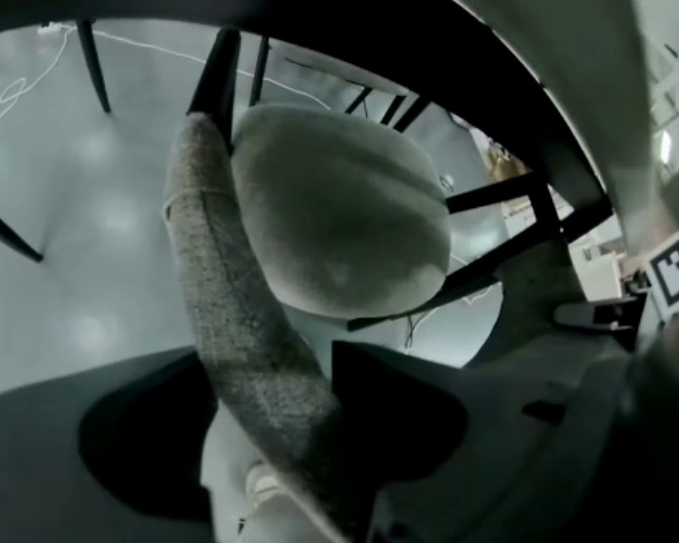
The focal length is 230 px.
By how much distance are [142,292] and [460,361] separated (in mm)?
1262

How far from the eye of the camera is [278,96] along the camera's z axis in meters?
0.868

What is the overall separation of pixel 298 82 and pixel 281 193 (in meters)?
1.094

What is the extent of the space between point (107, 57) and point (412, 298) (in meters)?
1.594

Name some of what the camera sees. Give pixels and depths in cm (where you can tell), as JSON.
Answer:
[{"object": "fabric backrest", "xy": [236, 315]}, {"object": "round seat", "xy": [335, 207], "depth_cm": 32.5}]

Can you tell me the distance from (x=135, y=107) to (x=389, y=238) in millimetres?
1049

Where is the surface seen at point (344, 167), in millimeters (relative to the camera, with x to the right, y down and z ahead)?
(14, -161, 345)

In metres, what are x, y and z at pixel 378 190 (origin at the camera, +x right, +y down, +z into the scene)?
(0.068, -0.129, 0.370)

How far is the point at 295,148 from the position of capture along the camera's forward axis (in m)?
0.309

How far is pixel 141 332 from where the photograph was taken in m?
0.497

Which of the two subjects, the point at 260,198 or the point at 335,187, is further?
the point at 335,187

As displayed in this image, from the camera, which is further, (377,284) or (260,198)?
(377,284)

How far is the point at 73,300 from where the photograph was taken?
1.301 feet

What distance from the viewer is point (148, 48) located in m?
0.568

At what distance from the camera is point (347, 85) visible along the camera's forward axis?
1.124 meters

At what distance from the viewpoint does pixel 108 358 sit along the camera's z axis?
43.8 centimetres

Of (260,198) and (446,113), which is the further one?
(446,113)

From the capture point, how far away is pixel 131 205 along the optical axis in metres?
0.515
